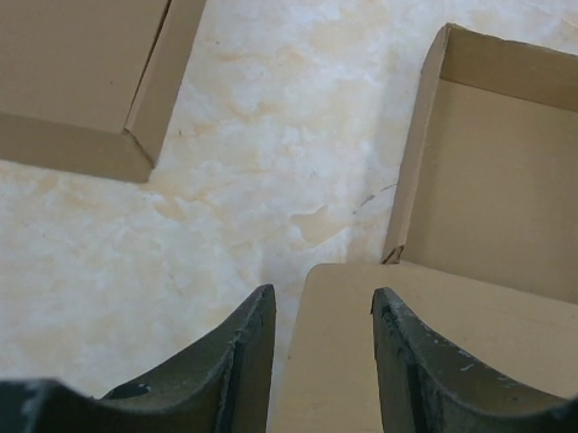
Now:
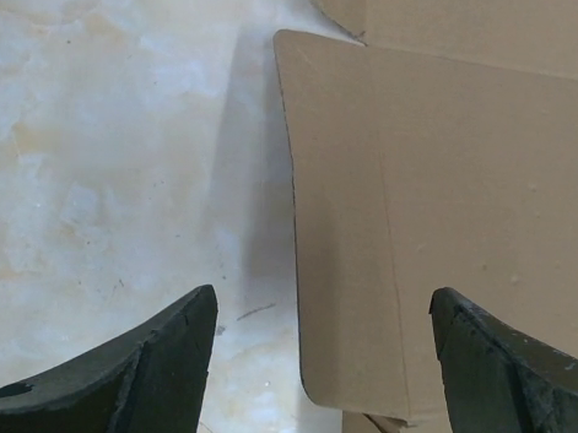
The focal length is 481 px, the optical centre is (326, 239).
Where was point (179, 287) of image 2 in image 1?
[345, 174]
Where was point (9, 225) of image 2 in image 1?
[258, 147]
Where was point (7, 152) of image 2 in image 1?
[256, 115]
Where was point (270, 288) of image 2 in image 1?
[397, 174]
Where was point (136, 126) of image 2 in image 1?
[315, 97]
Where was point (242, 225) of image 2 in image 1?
[376, 140]
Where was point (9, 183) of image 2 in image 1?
[257, 128]
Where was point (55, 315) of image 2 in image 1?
[282, 191]
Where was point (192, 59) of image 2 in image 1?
[339, 64]
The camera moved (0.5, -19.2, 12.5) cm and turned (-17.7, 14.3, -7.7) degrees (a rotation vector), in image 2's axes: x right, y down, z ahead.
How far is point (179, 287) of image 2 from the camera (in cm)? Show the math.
Match in image 1: (345, 174)
Lens distortion: small
Without the rotation = (345, 174) rotated by (17.7, -14.3, 7.7) degrees = (239, 2)
Disparity in y = 2 - 287 = -285 px
Pixels from centre = 2 - 239 = -237 px
Depth = (focal length * move down - pixels from centre * move ahead) / disparity = (481 * (-19.2) - (-237) * 12.5) / (-285) = (-9235.2 - (-2962.5)) / (-285) = -6272.7 / (-285) = 22.0 cm
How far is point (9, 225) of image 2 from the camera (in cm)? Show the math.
Match in image 1: (258, 147)
Lens distortion: small
Without the rotation = (258, 147) rotated by (17.7, -14.3, 7.7) degrees = (138, -56)
Disparity in y = -56 - 225 = -281 px
Pixels from centre = -56 - 239 = -295 px
Depth = (focal length * move down - pixels from centre * move ahead) / disparity = (481 * (-19.2) - (-295) * 12.5) / (-281) = (-9235.2 - (-3687.5)) / (-281) = -5547.7 / (-281) = 19.7 cm
